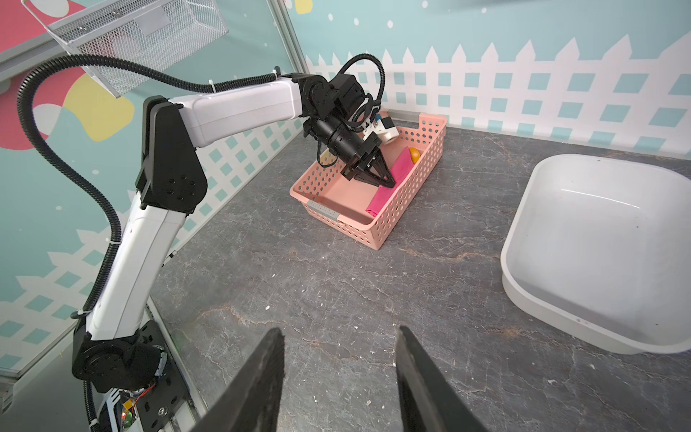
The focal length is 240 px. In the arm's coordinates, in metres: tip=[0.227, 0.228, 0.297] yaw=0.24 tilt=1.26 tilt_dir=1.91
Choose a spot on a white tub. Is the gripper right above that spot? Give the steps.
White tub: at (598, 242)
Spot straight below the gripper: (407, 421)
Gap right in the image ≈ 0.304 m
Gap up in the image ≈ 0.171 m
Image right, in the arm's axes = (cos(yaw), sin(yaw)) = (cos(0.24), sin(0.24)) = (0.971, 0.238)
Image up, in the arm's axes = (-sin(yaw), cos(yaw)) = (-0.238, 0.971)
Move = gap right × image right + gap up × image up = 0.304 × (0.971, 0.238) + 0.171 × (-0.238, 0.971) = (0.254, 0.238) m
Goal = tip + move = (0.227, 0.228) + (0.254, 0.238) = (0.481, 0.466) m
Length of the move = √(0.254² + 0.238²) = 0.348 m
Lined up (within 0.02 m)? 0.348 ≥ 0.02, so no
